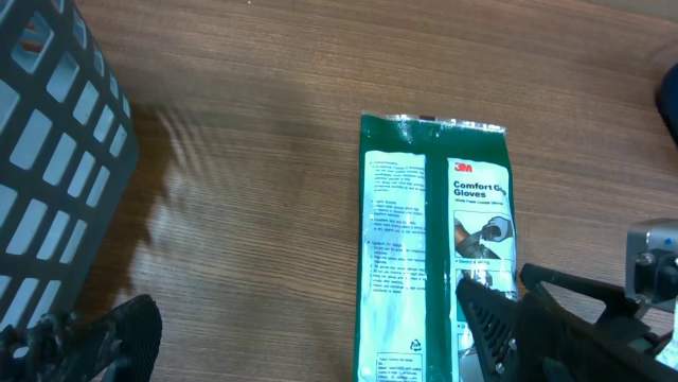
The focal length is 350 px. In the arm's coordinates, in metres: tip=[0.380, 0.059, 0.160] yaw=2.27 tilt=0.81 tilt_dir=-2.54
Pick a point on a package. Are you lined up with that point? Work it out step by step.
Package: at (436, 179)
Where the gripper would land if lowered vertically: (315, 316)
Gap right in the image ≈ 0.097 m
Gap up in the image ≈ 0.108 m
Image right, in the arm's axes = (cos(yaw), sin(yaw)) = (cos(2.27), sin(2.27)) = (-0.644, 0.765)
Image up, in the arm's axes = (-sin(yaw), cos(yaw)) = (-0.765, -0.644)
Move = gap right × image right + gap up × image up = 0.097 × (-0.644, 0.765) + 0.108 × (-0.765, -0.644) = (-0.145, 0.005) m
New position = tip + move = (0.380, 0.059) + (-0.145, 0.005) = (0.235, 0.064) m
Distance to move = √((-0.145)² + 0.005²) = 0.145 m
Lined up (within 0.02 m)? 0.145 ≥ 0.02, so no
